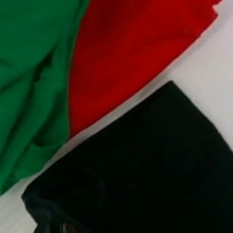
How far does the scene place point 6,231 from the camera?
12.15 inches

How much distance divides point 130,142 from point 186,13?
8.8 cm

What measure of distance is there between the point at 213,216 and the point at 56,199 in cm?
10.7

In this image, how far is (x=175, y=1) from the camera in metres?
0.291

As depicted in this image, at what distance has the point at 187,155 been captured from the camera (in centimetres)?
33.0

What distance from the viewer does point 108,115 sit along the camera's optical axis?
0.329 meters

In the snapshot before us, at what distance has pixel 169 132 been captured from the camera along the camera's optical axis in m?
0.331

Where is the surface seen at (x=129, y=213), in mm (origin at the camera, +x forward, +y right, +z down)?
(317, 8, 65)

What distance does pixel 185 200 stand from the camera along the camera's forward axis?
325mm

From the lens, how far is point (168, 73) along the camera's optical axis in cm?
33.9

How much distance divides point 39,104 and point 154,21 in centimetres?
8.5

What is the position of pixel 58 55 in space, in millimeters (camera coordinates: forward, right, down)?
(274, -33, -34)

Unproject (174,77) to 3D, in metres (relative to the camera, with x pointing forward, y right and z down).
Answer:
(0.340, 0.039, -0.026)

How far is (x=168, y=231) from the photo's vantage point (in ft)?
1.049

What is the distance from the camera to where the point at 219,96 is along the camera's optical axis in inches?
13.50
